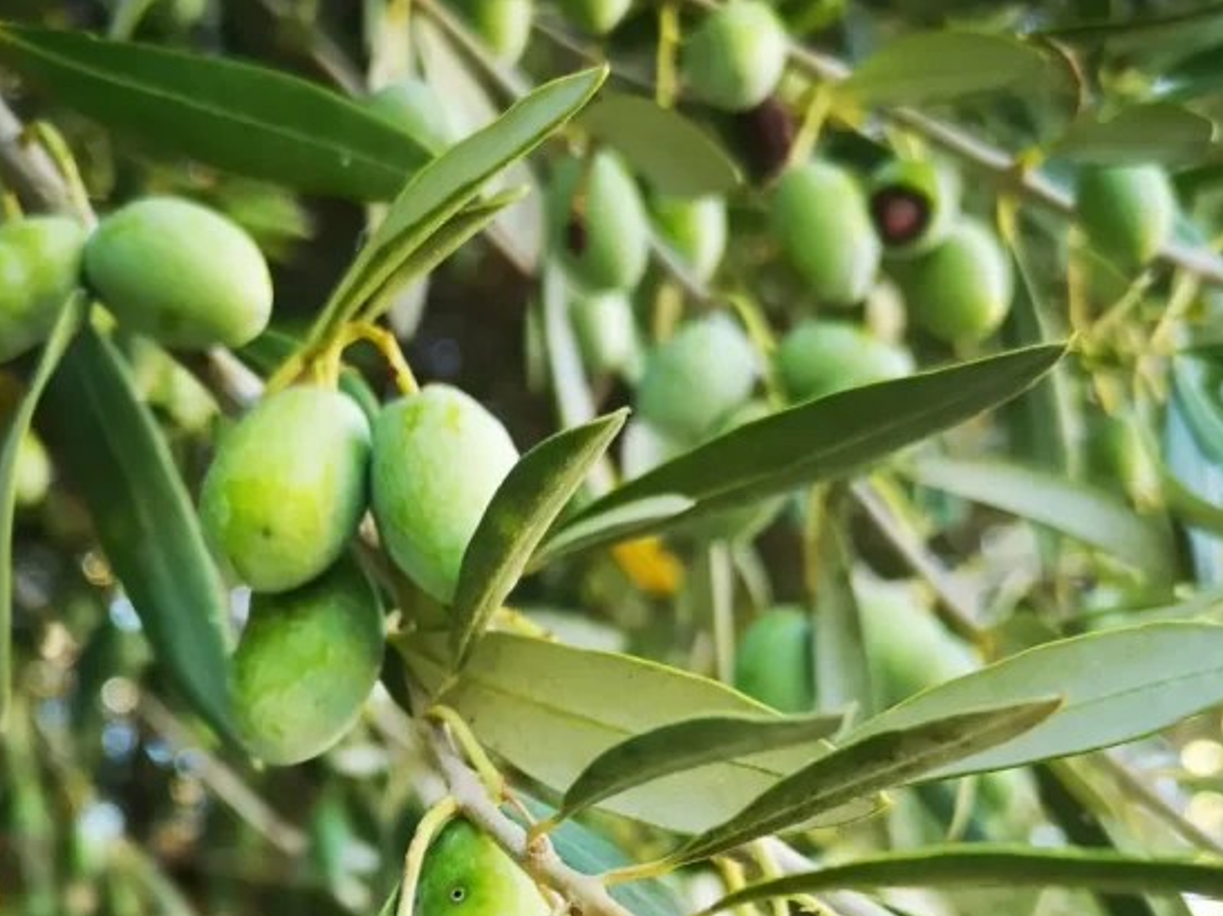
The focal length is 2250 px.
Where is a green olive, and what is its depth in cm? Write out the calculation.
Pixel: (287, 487)
Edge pixels: (249, 585), (328, 388)
Span in the image = √((328 - 249)² + (585 - 388)²) = 212 px
Actual span ≈ 1.9 cm
Depth = focal length × actual span / span in the image = 2250 × 1.9 / 212 = 20.2 cm
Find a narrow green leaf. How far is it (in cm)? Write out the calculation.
Pixel: (807, 444)
Edge pixels: (543, 556), (1062, 350)
Span in the image = √((1062 - 543)² + (556 - 350)²) = 558 px
Actual span ≈ 5.0 cm
Depth = focal length × actual span / span in the image = 2250 × 5.0 / 558 = 20.2 cm
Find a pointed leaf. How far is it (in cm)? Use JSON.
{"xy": [218, 113], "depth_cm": 25.0}
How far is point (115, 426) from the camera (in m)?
0.255
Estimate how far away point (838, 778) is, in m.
0.175
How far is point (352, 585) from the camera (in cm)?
21.5
